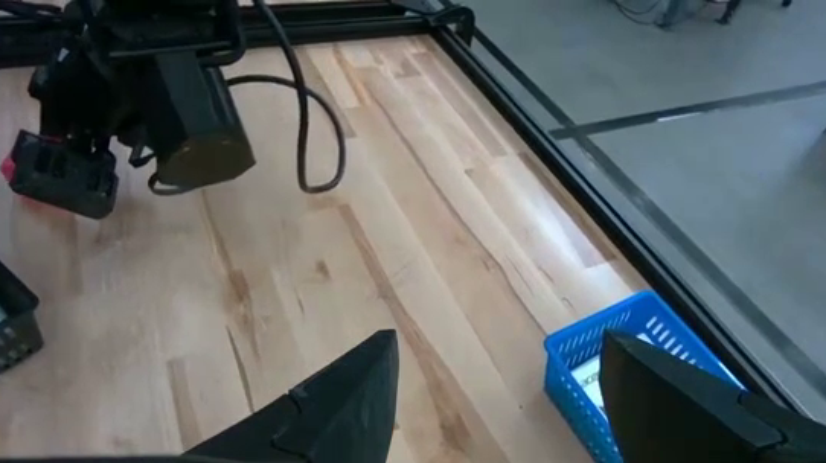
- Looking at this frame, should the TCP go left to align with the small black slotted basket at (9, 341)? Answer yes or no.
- yes
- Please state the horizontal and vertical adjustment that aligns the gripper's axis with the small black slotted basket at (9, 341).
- You'd move 29.1cm left and 9.3cm down.
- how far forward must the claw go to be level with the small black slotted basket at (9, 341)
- About 17.3cm, forward only.
